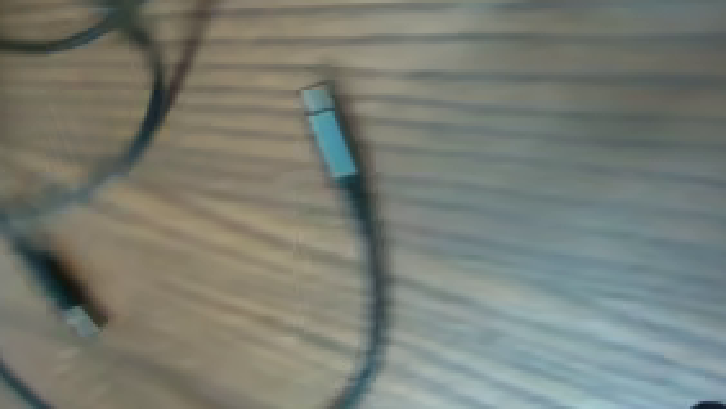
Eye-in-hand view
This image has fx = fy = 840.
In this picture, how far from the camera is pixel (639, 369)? 23.3 centimeters
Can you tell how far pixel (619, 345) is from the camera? 23.4 centimeters
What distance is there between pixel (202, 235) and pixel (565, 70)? 13.5 centimeters
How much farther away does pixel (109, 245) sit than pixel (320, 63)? 6.2 centimeters
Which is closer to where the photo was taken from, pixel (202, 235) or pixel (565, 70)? Pixel (565, 70)
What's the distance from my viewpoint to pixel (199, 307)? 29.7 centimeters
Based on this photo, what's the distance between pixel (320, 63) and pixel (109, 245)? 11.8 centimeters
